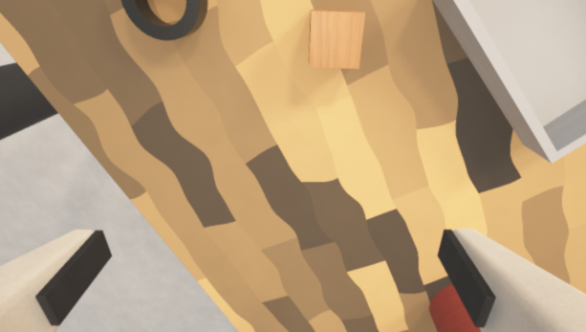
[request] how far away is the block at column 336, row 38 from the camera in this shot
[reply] Its depth is about 20 centimetres.
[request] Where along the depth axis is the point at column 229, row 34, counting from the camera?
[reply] About 23 centimetres from the camera.
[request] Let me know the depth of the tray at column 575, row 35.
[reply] Maybe 22 centimetres.
